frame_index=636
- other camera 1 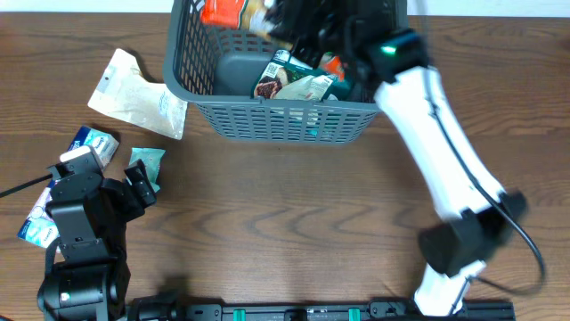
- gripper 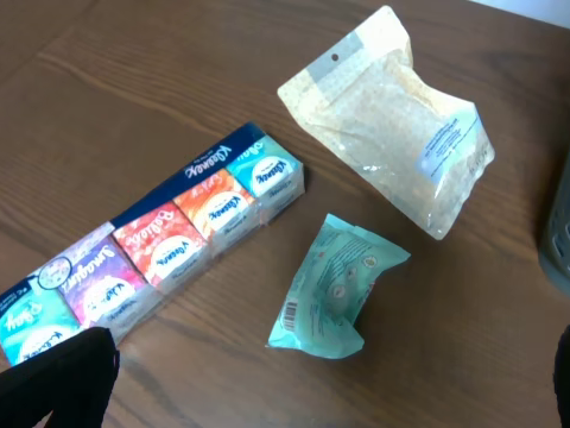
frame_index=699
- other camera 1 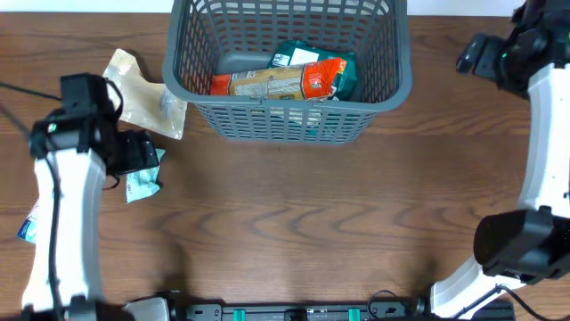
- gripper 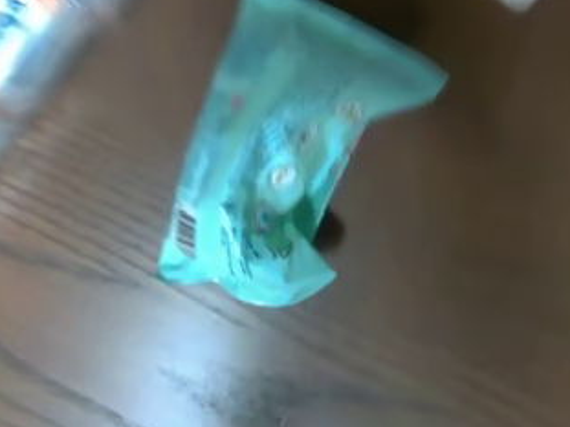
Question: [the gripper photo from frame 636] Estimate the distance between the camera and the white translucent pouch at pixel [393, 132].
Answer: Around 39.0 centimetres.

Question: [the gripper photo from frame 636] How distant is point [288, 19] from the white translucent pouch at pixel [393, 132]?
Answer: Around 24.0 centimetres.

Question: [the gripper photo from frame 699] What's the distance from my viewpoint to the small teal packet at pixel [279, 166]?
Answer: Around 22.8 centimetres.

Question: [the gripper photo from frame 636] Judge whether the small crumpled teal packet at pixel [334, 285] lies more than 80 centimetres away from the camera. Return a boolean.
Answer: False

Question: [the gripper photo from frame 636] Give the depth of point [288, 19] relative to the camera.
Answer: Around 51.4 centimetres.

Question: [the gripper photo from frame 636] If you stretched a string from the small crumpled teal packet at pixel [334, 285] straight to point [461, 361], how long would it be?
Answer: Around 12.3 centimetres.

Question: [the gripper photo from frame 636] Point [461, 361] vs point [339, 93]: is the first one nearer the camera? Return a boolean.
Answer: True

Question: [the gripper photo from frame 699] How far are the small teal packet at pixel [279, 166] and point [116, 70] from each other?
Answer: Around 8.8 centimetres.

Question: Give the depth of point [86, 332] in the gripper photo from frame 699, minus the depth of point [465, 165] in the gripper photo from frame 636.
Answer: -8.4 centimetres.

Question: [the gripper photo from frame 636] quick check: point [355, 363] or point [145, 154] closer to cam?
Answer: Point [355, 363].

